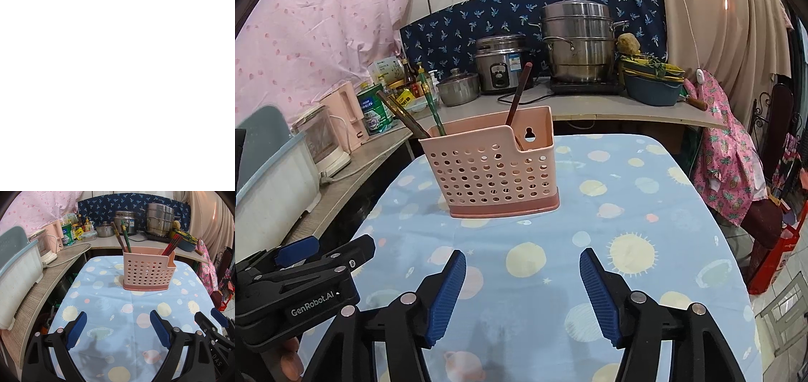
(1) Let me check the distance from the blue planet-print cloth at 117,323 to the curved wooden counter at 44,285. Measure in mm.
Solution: 325 millimetres
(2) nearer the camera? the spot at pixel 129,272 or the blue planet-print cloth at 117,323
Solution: The blue planet-print cloth at 117,323 is nearer.
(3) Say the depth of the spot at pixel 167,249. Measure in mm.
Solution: Approximately 228 millimetres.
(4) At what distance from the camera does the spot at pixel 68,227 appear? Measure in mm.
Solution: The depth is 567 millimetres.
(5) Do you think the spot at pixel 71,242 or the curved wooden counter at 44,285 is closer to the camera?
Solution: It's the curved wooden counter at 44,285.
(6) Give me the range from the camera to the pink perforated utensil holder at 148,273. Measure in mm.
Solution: Close to 276 millimetres.
